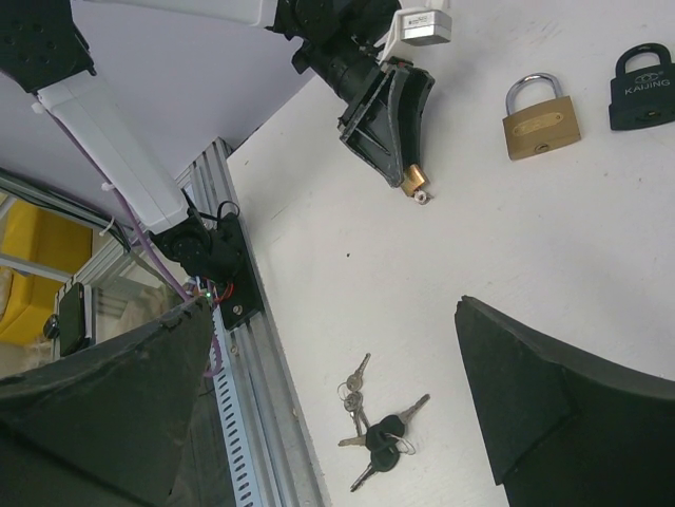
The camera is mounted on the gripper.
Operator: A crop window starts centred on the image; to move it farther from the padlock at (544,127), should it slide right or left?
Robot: Left.
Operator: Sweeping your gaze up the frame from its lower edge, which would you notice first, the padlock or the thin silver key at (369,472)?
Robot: The thin silver key.
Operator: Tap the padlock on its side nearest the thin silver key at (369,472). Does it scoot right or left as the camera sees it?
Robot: Right.
